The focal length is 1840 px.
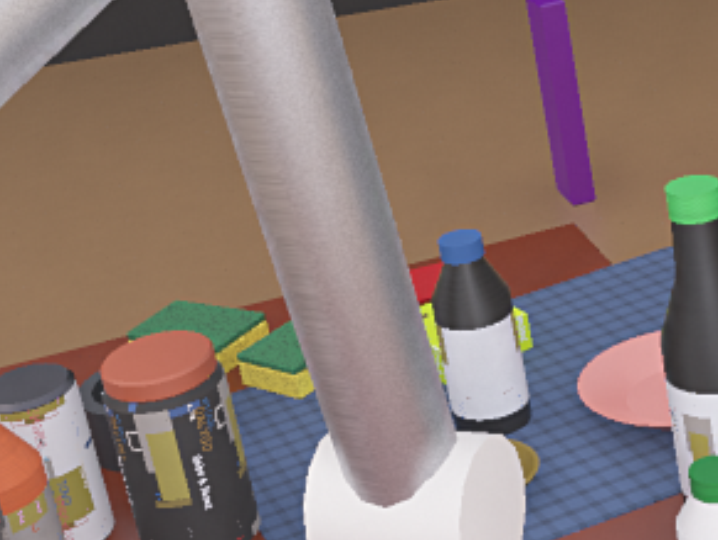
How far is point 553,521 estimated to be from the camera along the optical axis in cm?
118.1

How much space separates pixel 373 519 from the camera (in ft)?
3.230

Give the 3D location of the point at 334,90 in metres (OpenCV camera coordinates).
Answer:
(-0.012, -0.085, 0.866)

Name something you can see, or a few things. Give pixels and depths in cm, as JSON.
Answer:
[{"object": "can", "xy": [62, 447], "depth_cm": 121.9}]

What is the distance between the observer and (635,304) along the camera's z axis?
1.445 metres

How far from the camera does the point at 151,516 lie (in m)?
1.192

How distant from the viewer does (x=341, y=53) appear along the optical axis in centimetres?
87.0

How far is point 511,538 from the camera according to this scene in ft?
3.347

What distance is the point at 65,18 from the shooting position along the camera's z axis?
0.717 m

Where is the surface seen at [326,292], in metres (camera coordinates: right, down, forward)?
(-0.016, 0.011, 0.911)

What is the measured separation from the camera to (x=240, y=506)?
1204mm
